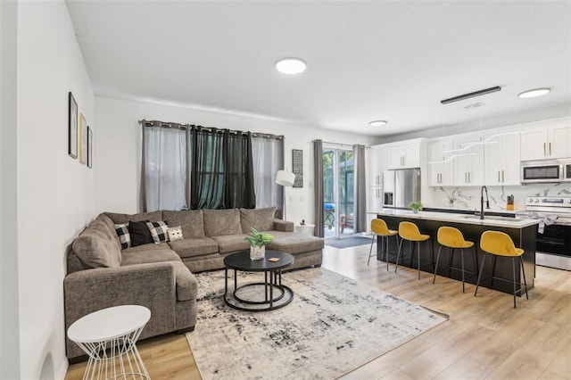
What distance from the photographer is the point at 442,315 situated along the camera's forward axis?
2844mm

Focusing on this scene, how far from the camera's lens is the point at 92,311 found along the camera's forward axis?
2129mm

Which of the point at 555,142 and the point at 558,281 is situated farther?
the point at 555,142

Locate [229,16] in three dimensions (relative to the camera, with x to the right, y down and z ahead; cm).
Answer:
(-45, -141, 228)

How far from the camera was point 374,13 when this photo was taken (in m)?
2.22

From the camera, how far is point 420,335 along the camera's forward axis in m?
2.48

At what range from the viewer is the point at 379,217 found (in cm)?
518

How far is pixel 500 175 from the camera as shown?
17.2 feet

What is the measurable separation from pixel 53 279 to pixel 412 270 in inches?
171

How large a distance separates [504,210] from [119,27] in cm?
659

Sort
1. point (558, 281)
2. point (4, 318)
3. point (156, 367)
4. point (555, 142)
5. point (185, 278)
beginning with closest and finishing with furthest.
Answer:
point (4, 318) → point (156, 367) → point (185, 278) → point (558, 281) → point (555, 142)

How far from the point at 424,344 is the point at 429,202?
15.9 ft

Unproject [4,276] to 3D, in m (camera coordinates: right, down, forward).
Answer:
(-1.14, 0.35, 1.13)

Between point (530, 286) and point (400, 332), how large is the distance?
2.28m

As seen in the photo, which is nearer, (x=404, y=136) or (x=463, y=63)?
(x=463, y=63)

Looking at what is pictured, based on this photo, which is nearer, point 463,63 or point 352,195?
point 463,63

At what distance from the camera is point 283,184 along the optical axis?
17.5 ft

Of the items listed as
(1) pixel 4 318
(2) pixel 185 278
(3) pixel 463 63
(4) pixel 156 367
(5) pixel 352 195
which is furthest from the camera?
(5) pixel 352 195

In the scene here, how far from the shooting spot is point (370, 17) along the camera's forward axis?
7.47ft

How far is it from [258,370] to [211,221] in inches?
121

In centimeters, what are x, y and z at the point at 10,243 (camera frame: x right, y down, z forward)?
(-113, 22, 115)

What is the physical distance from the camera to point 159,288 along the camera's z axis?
2354 mm

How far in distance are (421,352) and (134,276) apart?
94.1 inches
